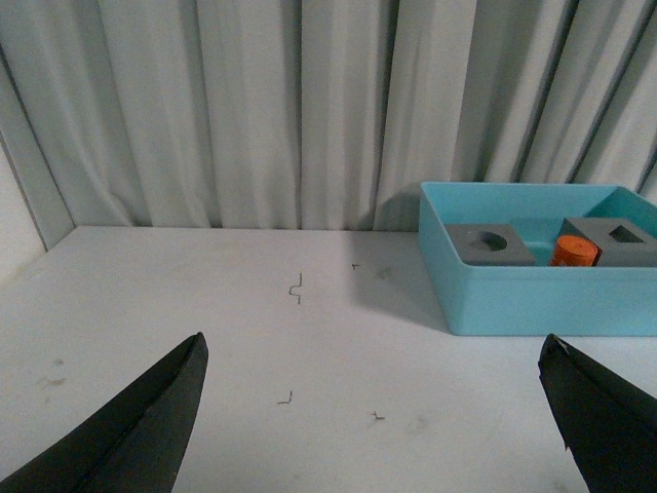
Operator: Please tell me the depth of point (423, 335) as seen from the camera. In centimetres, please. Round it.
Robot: 49 cm
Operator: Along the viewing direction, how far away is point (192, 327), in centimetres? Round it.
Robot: 49 cm
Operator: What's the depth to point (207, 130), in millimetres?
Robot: 602 mm
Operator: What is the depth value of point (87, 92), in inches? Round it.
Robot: 22 in
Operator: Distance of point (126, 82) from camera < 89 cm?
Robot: yes
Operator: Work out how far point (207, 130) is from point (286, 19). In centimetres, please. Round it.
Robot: 19 cm
